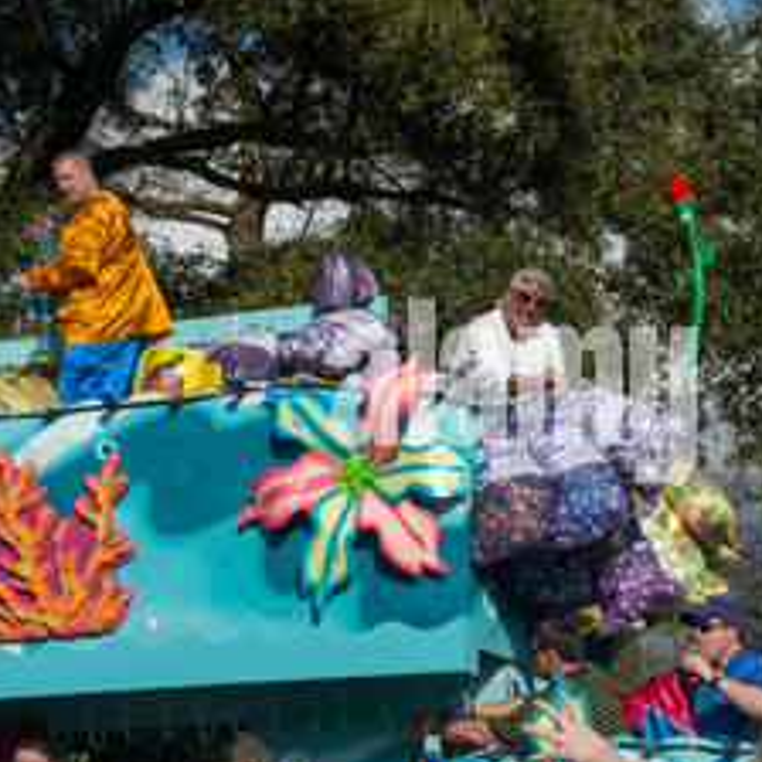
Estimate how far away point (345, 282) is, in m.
6.55
